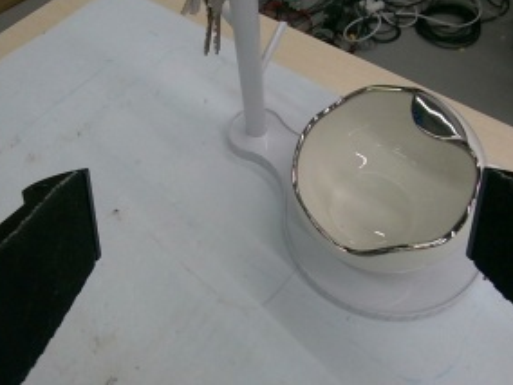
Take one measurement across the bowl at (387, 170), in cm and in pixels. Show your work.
Real size ≈ 13.0 cm
Edge pixels: (373, 269), (399, 86)
Size in the image = √((399 − 373)² + (269 − 86)²) = 185 px
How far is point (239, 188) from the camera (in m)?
0.374
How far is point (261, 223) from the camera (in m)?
0.353
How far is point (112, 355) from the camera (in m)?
0.305
